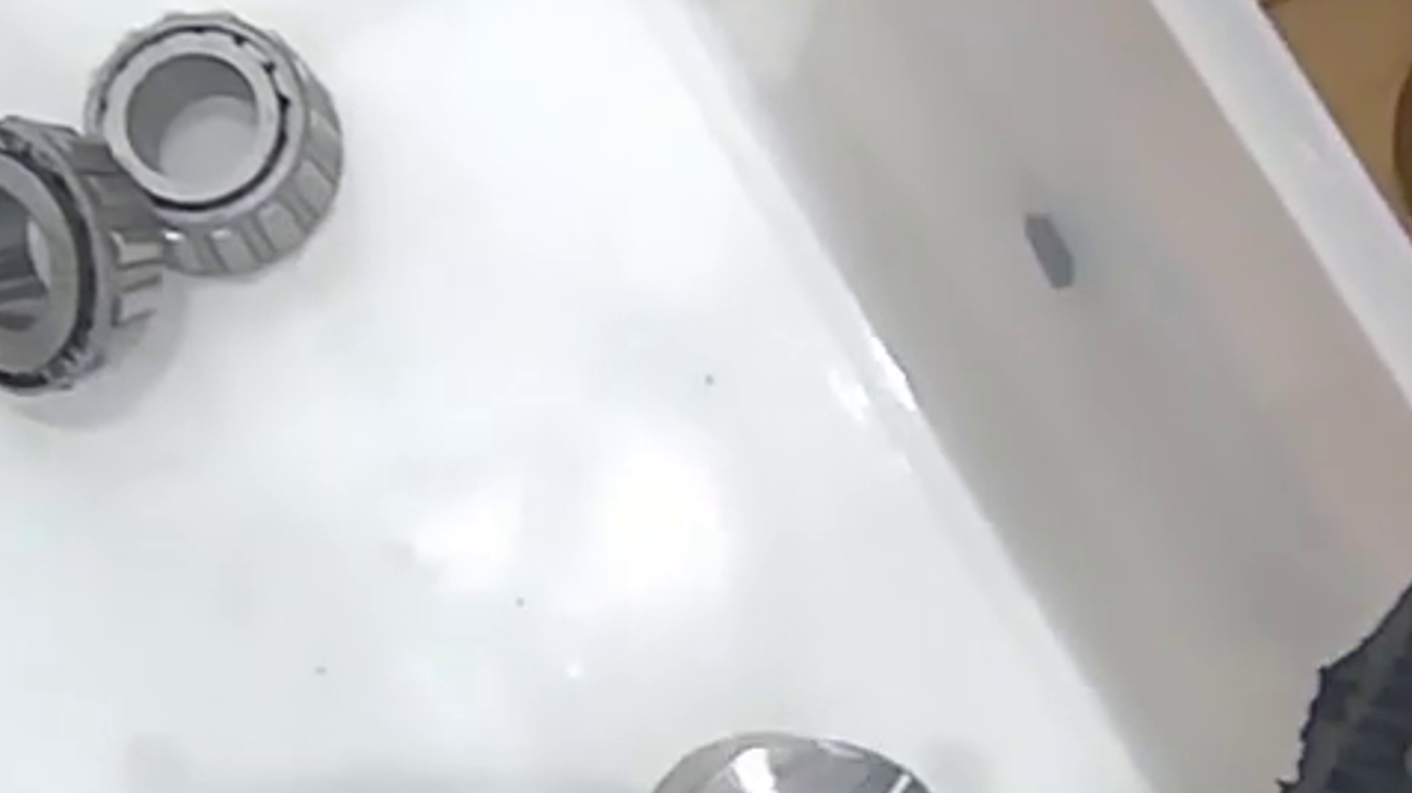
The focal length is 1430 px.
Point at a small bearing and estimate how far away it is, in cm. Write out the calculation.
Position in the image: (214, 113)
Opposite edges: (155, 24), (295, 254)
Apparent size = sqrt((295 - 155)^2 + (254 - 24)^2) = 269 px
Real size: about 3.8 cm
Depth = focal length * real size / apparent size = 1430 * 3.8 / 269 = 20.2 cm
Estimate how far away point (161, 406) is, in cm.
21.6
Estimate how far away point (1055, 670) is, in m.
0.212
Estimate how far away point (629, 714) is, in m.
0.212
